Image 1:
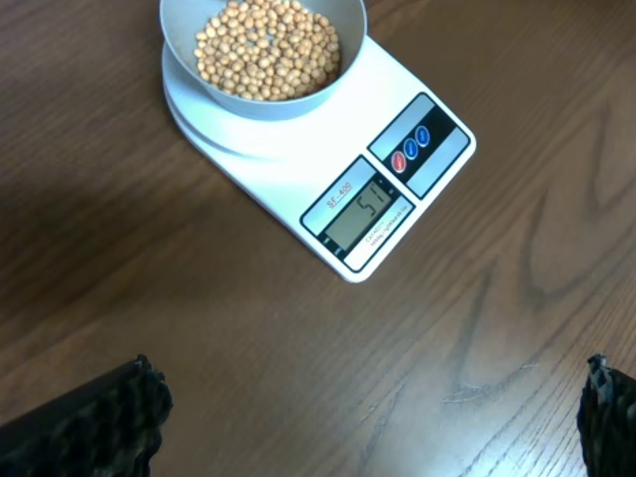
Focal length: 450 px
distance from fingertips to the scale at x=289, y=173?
22.9 cm
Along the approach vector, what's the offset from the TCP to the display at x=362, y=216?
21.5 cm
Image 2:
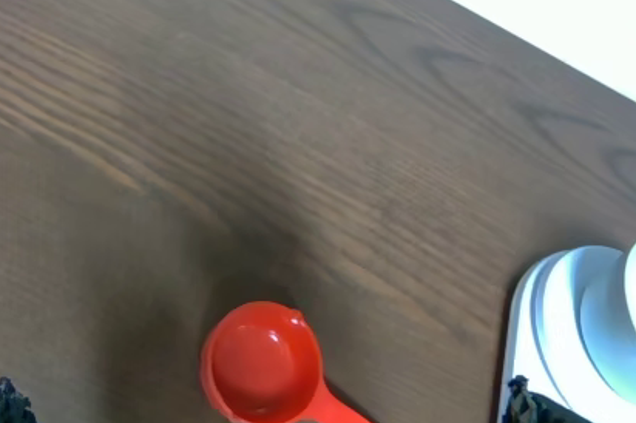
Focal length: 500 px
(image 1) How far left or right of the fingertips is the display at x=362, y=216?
1.0 cm to the left
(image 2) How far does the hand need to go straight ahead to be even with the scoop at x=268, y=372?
15.0 cm
